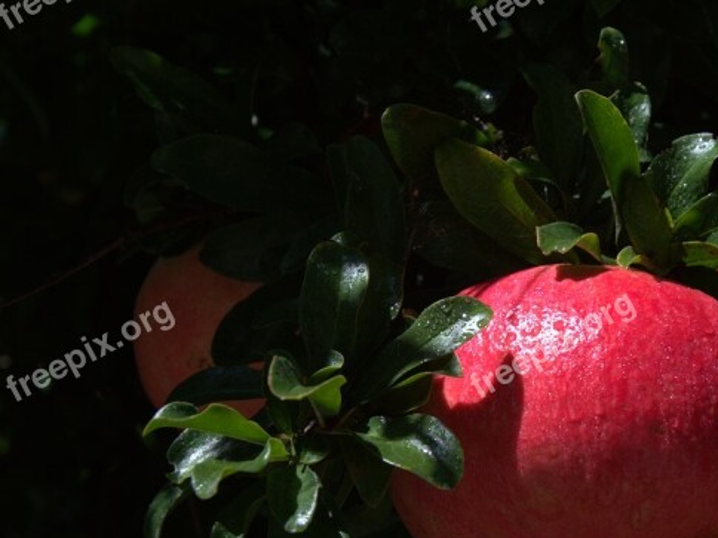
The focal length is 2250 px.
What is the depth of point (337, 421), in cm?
52.7
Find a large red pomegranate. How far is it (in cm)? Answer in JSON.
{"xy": [597, 446], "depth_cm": 50.3}
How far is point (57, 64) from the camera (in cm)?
79.6
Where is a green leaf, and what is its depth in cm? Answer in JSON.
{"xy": [239, 175], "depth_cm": 59.2}
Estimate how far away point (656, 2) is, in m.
0.621
